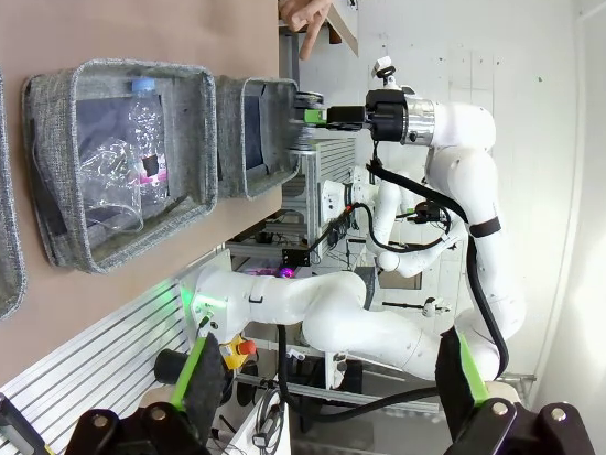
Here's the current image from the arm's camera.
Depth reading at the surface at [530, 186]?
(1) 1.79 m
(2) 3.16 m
2
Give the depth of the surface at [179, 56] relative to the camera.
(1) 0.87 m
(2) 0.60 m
2
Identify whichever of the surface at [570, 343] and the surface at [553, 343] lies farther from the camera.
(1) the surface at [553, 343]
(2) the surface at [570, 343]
1
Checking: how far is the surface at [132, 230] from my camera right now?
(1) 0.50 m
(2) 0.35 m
1
